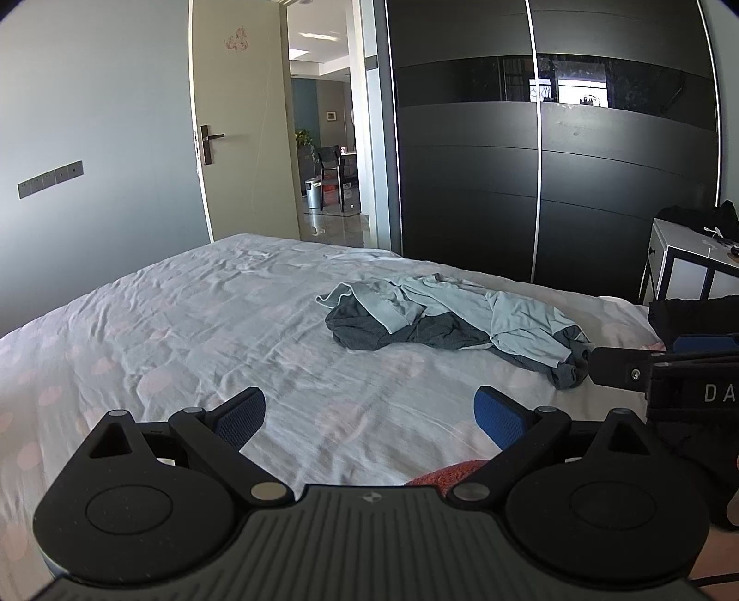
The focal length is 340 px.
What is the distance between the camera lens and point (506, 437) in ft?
0.373

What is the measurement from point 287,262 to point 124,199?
1409 mm

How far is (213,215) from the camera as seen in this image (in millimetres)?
1999

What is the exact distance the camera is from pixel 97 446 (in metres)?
0.068

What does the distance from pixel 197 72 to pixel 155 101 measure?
32.2cm

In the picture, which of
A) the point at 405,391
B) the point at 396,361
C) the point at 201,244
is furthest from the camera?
the point at 201,244

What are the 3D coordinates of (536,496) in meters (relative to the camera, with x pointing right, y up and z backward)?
(0.033, -0.038, -0.056)

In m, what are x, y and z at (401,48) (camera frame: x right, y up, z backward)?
(0.173, 1.509, -1.579)

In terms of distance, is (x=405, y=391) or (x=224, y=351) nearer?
(x=405, y=391)

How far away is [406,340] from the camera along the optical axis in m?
0.597

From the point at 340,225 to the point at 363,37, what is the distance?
8.462 feet

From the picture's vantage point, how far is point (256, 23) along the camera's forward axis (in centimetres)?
174.0

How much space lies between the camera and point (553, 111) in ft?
4.074

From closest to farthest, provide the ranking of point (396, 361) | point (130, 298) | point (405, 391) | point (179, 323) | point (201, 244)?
point (405, 391), point (396, 361), point (179, 323), point (130, 298), point (201, 244)

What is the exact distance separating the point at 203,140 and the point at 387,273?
1692 millimetres

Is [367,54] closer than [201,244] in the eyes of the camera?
Yes

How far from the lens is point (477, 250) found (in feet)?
6.042

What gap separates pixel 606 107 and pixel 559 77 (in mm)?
259

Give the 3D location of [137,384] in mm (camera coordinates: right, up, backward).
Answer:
(-427, -140, -515)

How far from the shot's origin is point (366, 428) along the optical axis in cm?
42.6

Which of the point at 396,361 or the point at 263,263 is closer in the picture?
the point at 396,361

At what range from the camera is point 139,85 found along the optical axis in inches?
54.71

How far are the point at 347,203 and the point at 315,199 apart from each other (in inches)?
17.84
